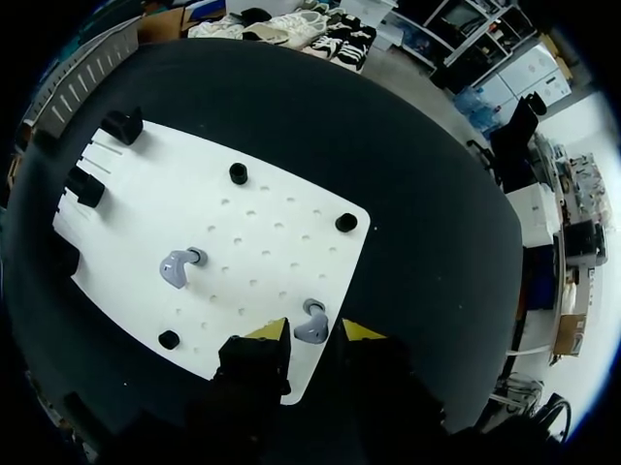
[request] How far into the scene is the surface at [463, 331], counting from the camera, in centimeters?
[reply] 17.5
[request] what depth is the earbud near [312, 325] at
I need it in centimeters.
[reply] 9.9
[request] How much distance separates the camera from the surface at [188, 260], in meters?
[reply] 0.097
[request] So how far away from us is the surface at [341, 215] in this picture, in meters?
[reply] 0.145
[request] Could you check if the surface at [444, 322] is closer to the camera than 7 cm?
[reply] No.
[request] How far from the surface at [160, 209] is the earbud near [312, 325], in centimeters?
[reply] 12.6
